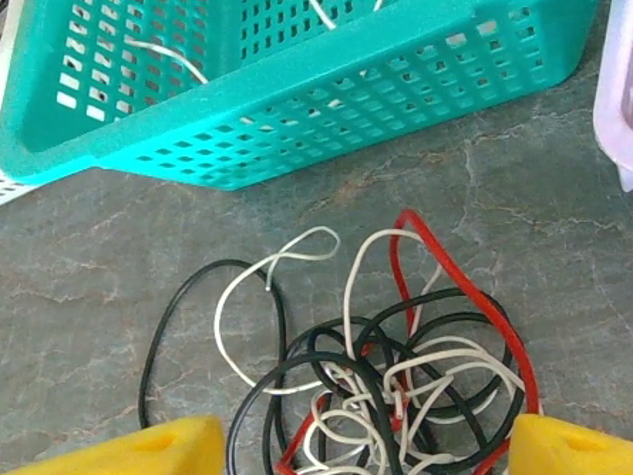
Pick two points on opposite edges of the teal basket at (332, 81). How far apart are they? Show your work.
Real span ~ 24.3 cm
Edges: (14, 43), (585, 43)
Span in the image = 585 - 14 = 571 px
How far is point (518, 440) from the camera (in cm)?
8.8
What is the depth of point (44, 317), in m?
0.34
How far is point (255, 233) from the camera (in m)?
0.29
